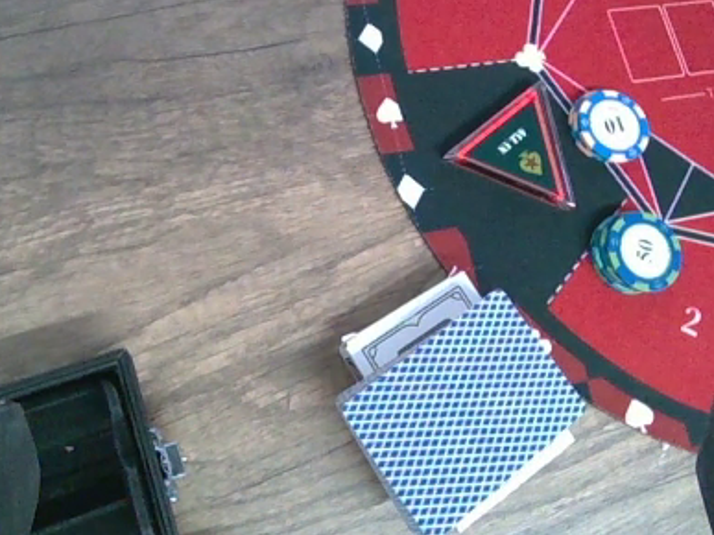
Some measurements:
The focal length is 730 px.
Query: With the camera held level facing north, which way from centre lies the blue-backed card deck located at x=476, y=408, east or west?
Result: east
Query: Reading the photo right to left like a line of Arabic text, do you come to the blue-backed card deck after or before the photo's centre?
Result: before
